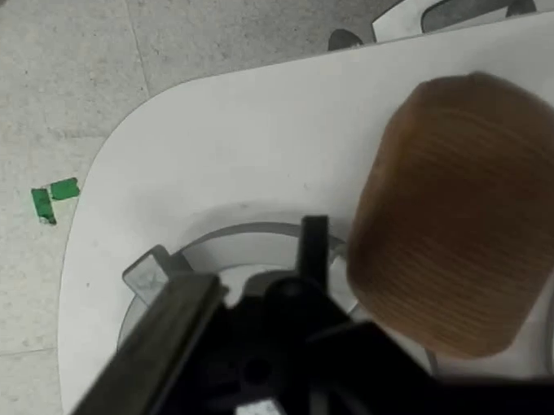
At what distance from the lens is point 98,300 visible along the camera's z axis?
266 millimetres

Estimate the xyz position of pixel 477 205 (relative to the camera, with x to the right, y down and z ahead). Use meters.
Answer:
(0.045, 0.000, 0.129)

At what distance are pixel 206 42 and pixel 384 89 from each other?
0.54 meters

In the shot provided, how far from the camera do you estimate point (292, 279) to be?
0.12 metres

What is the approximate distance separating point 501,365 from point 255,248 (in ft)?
0.33

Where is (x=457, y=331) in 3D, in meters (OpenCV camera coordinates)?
(0.041, 0.029, 0.135)

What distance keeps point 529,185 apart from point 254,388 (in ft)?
0.24

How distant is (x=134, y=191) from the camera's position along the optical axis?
251 millimetres

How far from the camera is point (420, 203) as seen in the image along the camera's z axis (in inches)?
5.27

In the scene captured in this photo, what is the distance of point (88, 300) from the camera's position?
0.880 ft

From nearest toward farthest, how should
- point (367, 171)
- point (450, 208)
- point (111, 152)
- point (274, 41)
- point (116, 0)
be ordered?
point (450, 208)
point (367, 171)
point (111, 152)
point (274, 41)
point (116, 0)

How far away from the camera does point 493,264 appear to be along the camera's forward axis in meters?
0.13

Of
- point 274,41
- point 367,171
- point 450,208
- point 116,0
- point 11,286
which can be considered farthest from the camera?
point 11,286

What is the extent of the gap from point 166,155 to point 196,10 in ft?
1.67

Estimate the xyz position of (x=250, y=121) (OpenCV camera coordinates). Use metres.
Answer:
(-0.010, -0.033, 0.229)

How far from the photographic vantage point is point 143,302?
24.3cm

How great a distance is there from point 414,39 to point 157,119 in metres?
0.10

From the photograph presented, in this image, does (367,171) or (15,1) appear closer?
(367,171)

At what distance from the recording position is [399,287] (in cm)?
13.8

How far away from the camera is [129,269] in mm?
226

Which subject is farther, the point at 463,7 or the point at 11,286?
the point at 11,286

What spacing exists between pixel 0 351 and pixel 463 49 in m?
0.86

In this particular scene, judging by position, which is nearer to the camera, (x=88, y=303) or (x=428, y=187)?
(x=428, y=187)
